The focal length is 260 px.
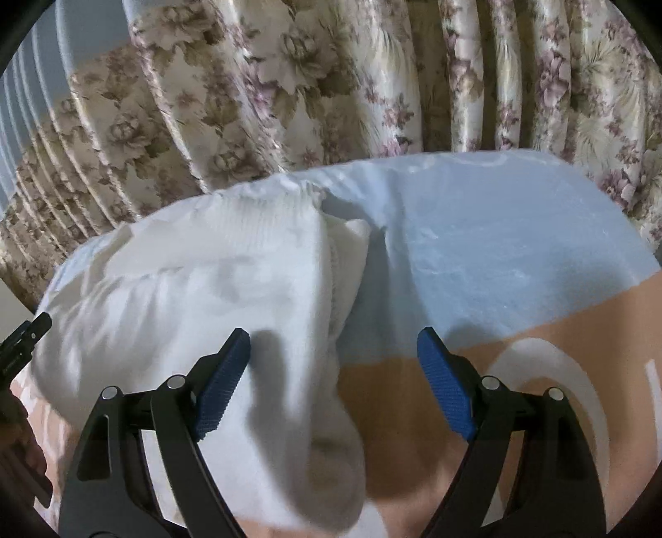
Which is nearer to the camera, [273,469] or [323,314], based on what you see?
[273,469]

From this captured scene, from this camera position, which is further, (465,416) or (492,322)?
(492,322)

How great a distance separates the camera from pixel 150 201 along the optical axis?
506mm

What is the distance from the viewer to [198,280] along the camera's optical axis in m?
0.170

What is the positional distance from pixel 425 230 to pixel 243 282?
13.5 cm

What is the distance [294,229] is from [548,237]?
20.4 centimetres

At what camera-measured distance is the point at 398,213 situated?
0.202m

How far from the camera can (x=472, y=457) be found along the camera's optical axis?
4.1 centimetres

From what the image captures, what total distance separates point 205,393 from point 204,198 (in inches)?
11.96

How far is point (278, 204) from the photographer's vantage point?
22.5 centimetres

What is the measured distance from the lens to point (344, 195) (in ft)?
0.780

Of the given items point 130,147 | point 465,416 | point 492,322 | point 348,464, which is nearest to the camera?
point 465,416

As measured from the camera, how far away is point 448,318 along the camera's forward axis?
0.134 meters

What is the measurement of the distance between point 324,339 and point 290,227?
10.2 cm

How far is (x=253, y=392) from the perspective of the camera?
0.101 m

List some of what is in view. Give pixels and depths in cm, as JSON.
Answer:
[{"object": "bedsheet", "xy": [516, 248], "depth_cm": 15.2}]

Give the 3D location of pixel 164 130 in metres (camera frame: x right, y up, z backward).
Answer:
(-0.411, 0.329, -0.468)

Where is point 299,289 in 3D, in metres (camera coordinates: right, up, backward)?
(-0.017, -0.013, -0.133)
